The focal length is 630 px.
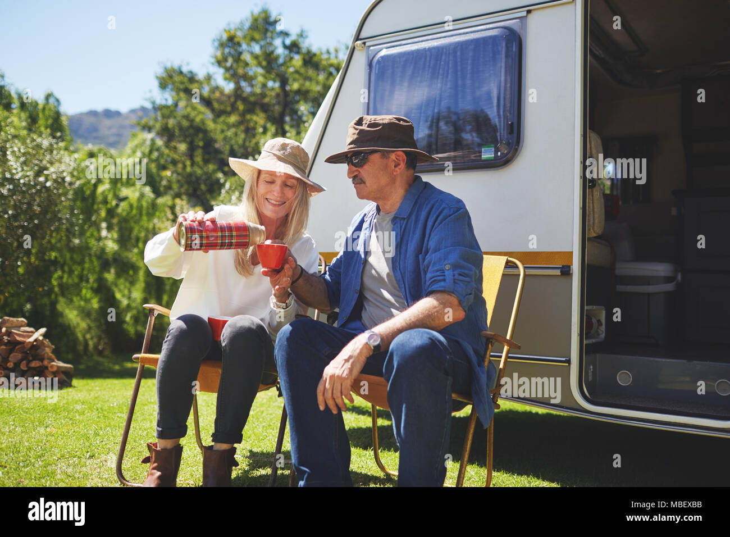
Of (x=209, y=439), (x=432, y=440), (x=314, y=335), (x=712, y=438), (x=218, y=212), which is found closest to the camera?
(x=432, y=440)

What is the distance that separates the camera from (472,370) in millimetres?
2160

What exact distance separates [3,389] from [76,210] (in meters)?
2.93

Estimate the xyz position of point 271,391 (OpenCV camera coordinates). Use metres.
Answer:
(-0.91, 1.19, 6.06)

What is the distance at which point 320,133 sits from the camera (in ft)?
12.5

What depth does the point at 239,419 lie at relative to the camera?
2357mm

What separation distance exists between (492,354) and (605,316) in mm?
956

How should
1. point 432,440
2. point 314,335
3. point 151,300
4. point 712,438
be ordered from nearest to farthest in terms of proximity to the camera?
point 432,440 < point 314,335 < point 712,438 < point 151,300

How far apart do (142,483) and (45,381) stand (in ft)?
11.4

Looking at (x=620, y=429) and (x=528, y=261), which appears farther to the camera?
(x=620, y=429)

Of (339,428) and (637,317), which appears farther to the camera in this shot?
(637,317)

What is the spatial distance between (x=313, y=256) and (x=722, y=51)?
150 inches

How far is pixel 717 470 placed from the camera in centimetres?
339

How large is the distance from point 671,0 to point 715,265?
5.53 ft

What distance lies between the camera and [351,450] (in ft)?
11.8

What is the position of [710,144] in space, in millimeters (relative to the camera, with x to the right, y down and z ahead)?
(2711, -976, 4910)

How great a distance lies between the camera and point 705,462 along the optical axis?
11.8ft

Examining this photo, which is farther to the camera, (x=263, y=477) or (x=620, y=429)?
(x=620, y=429)

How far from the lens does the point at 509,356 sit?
3074mm

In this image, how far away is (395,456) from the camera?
3.40 metres

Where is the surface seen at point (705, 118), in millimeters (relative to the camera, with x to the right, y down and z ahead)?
(2612, -1150, 4809)

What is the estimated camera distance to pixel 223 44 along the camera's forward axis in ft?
72.4

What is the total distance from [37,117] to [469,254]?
14.4 metres
